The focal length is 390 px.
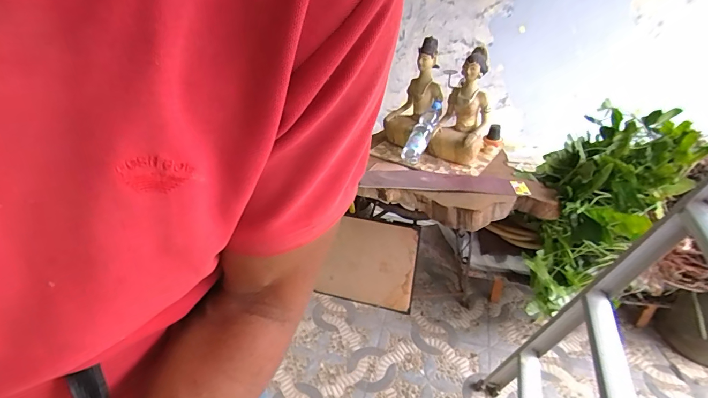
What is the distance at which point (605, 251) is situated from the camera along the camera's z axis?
3.972 ft

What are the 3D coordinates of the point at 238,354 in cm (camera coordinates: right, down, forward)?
(-8.7, 11.8, 29.4)

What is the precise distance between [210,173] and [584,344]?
1.589m

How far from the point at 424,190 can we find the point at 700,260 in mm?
830

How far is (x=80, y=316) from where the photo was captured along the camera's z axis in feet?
0.718

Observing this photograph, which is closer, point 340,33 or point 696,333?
point 340,33

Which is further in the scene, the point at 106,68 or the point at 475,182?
the point at 475,182

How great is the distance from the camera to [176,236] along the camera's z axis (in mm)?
212

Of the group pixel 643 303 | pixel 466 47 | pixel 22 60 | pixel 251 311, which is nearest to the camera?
pixel 22 60

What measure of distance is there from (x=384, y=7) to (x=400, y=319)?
1457 mm

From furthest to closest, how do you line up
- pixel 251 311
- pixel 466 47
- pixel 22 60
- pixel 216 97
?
pixel 466 47
pixel 251 311
pixel 216 97
pixel 22 60

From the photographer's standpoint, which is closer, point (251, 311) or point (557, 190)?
point (251, 311)

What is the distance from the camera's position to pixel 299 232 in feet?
0.864

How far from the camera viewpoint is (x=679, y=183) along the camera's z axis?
111.7cm

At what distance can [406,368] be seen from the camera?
1.347 m

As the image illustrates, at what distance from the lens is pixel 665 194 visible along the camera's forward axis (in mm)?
1156

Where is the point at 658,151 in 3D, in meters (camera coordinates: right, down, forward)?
(0.918, -0.143, 1.176)

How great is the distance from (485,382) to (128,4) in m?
1.395

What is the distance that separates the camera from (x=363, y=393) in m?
1.273

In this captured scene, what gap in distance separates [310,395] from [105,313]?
1.199 metres

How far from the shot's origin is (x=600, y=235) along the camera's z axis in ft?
3.742

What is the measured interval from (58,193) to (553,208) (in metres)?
1.243

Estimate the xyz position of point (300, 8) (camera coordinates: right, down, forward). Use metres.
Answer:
(-0.022, -0.080, 0.164)
